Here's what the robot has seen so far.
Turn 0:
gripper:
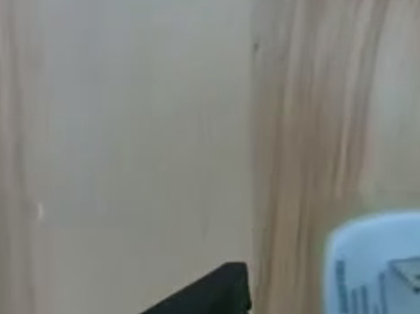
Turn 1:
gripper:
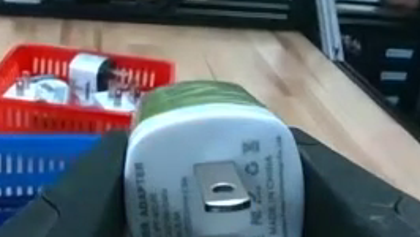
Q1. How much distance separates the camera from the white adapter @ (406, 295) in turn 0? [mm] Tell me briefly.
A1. Looks like 97 millimeters.

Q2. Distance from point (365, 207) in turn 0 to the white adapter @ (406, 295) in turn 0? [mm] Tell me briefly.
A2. My estimate is 35 millimeters.

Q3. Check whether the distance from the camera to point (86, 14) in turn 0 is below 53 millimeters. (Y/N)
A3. N.

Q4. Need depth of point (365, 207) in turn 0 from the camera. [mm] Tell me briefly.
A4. 129 millimeters, roughly.

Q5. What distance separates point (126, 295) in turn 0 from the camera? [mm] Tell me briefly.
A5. 135 millimeters from the camera.

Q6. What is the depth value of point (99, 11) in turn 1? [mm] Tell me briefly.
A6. It's roughly 709 millimeters from the lens.

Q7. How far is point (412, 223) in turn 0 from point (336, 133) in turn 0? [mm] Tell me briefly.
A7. They're about 37 millimeters apart.

